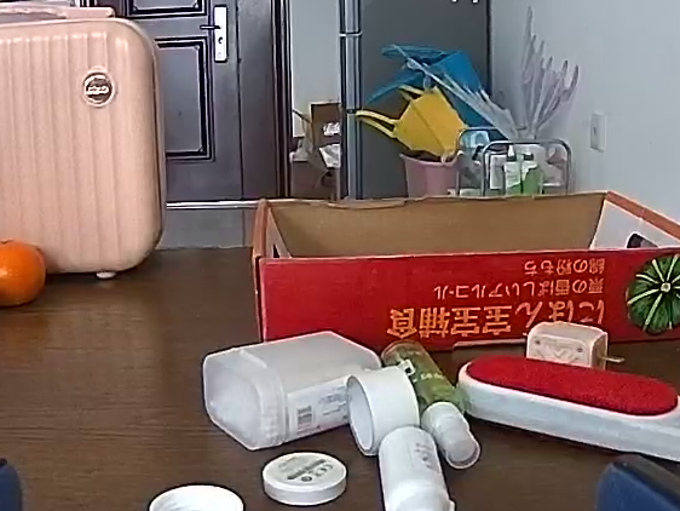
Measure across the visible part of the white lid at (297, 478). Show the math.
Physical size ~ 4.0 cm
Endpoints: (263, 478), (345, 478)
Apparent size = 345 - 263 = 82 px
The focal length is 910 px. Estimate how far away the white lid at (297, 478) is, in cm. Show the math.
Depth = focal length * physical size / apparent size = 910 * 4.0 / 82 = 44.4 cm
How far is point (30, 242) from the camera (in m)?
0.812
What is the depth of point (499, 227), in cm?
83.7
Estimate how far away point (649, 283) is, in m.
0.616
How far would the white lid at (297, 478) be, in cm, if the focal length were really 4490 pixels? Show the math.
Depth = focal length * physical size / apparent size = 4490 * 4.0 / 82 = 219.0 cm
